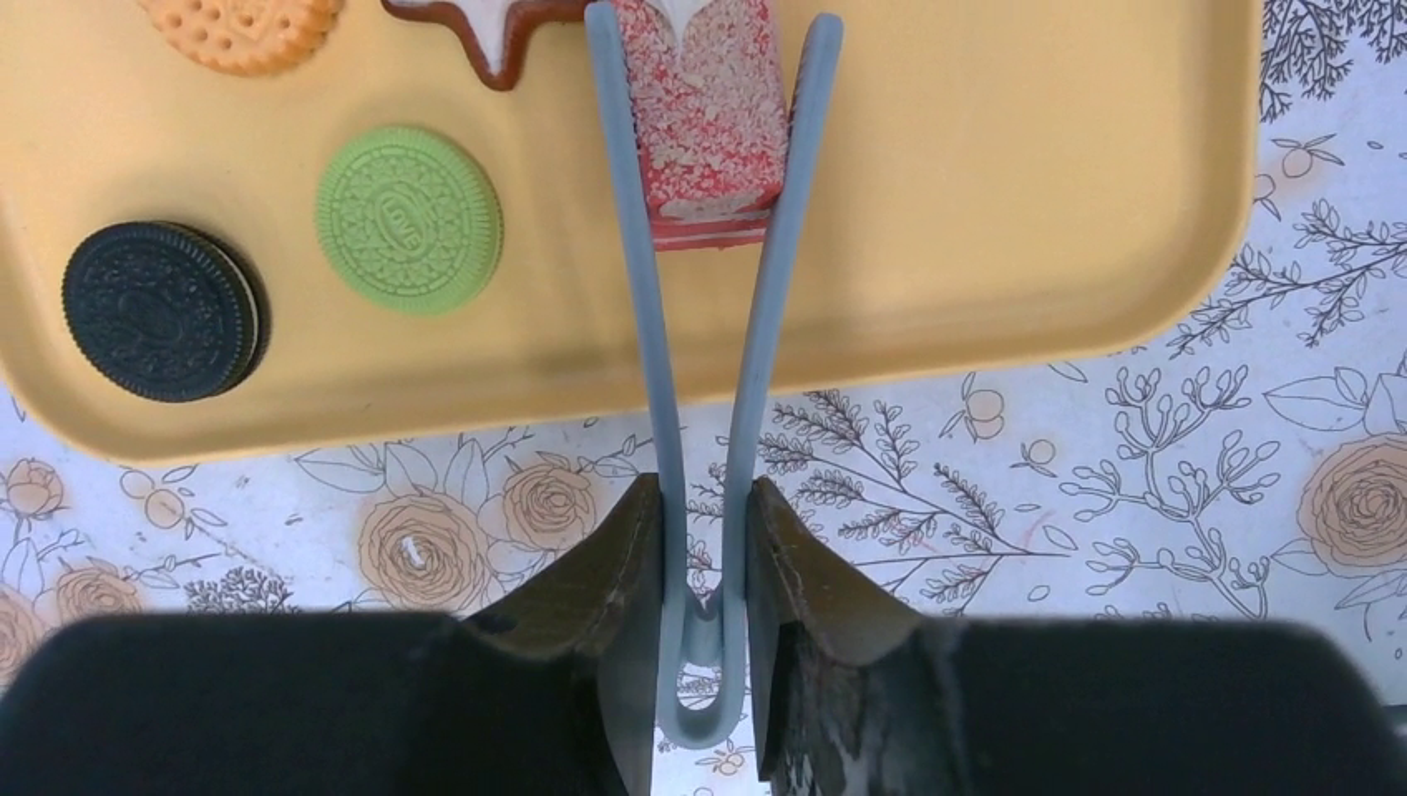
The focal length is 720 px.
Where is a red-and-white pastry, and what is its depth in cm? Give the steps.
Pixel: (701, 42)
Edges: (636, 126), (785, 112)
Size in pixels = √((785 − 636)² + (126 − 112)²) = 150 px
Actual size ≈ 2.4 cm
Depth = focal length × actual size / size in pixels = 720 × 2.4 / 150 = 11.5 cm
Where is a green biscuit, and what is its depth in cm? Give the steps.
Pixel: (407, 199)
Edges: (318, 189), (499, 250)
Size in pixels = √((499 − 318)² + (250 − 189)²) = 191 px
Actual size ≈ 4.5 cm
Depth = focal length × actual size / size in pixels = 720 × 4.5 / 191 = 17.0 cm
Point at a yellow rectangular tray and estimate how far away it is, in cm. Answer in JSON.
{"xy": [1032, 181], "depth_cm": 16.9}
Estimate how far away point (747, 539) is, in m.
0.126
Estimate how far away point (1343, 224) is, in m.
0.170
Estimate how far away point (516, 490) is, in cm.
20.0
